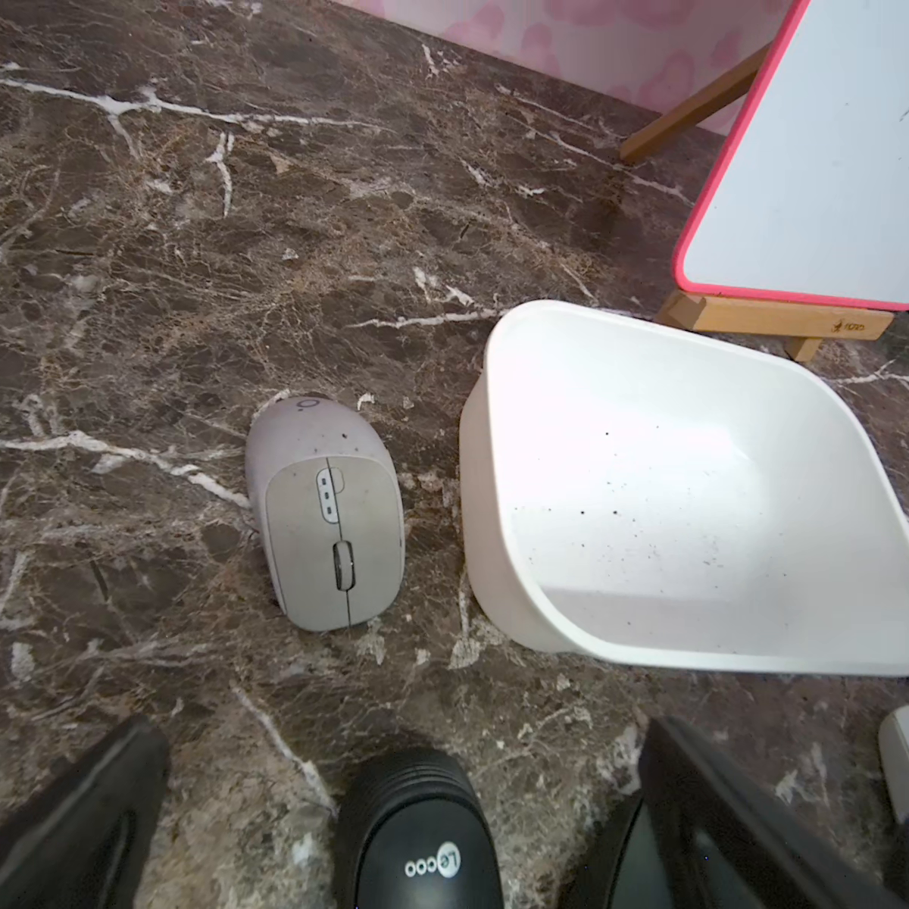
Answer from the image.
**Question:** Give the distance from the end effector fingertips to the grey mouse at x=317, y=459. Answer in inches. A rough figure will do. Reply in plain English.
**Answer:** Close to 5 inches.

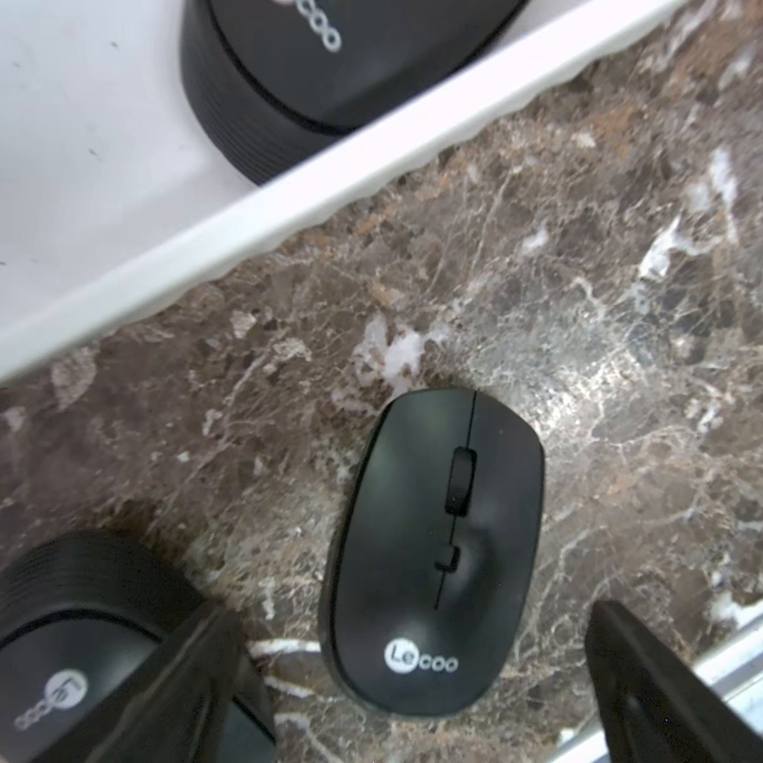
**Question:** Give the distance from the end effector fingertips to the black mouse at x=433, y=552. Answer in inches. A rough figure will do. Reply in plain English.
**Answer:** Close to 1 inch.

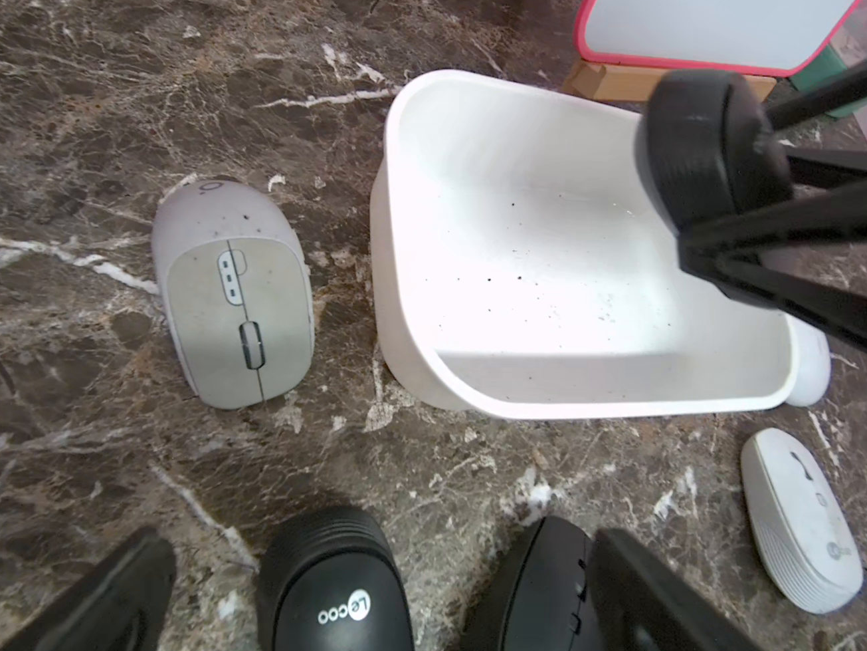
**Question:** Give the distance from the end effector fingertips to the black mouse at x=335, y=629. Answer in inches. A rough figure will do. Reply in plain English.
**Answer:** Close to 4 inches.

